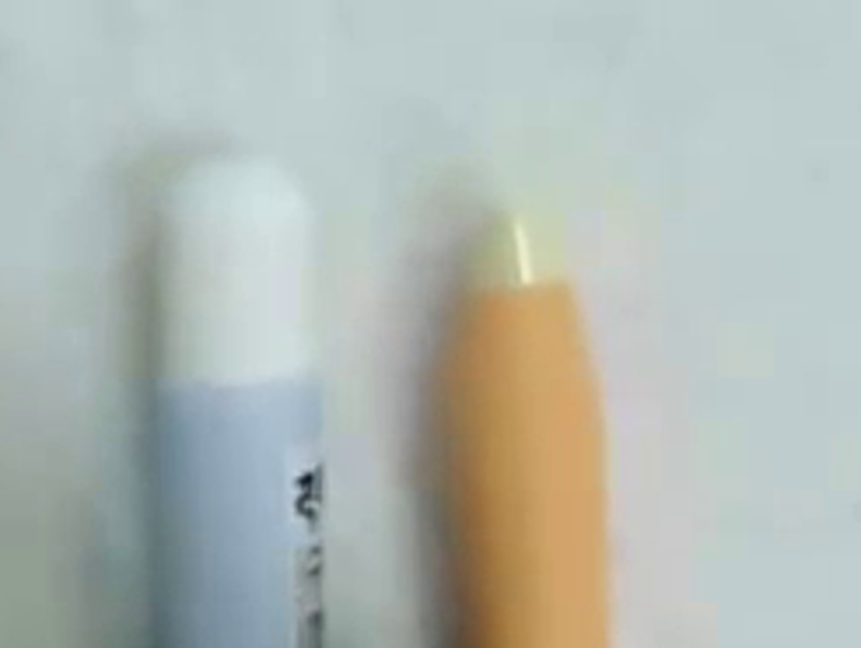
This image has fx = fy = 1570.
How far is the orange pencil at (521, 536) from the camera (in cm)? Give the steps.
Real size ≈ 1.2 cm
Opposite edges: (457, 541), (607, 531)
Apparent size = √((607 - 457)² + (541 - 531)²) = 150 px
Depth = focal length × real size / apparent size = 1570 × 1.2 / 150 = 12.6 cm
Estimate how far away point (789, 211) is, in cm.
12.7
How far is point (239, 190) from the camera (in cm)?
12.4
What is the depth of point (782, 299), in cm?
12.9
